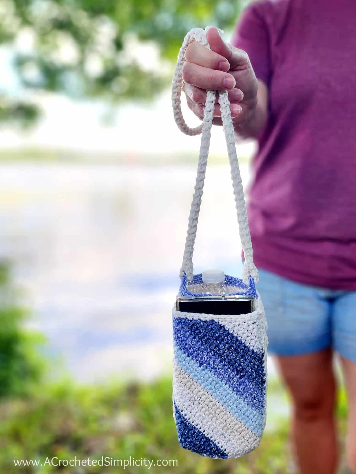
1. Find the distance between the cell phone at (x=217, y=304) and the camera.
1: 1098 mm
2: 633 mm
2
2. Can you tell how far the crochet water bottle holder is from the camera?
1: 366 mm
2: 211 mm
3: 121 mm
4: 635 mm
4
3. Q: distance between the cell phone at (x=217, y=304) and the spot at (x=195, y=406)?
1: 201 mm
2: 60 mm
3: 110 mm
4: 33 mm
3
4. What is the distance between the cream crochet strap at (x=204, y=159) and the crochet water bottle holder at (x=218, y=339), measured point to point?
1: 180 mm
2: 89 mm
1
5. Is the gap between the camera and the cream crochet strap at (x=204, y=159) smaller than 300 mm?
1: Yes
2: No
2
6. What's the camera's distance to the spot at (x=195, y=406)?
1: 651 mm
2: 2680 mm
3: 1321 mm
1
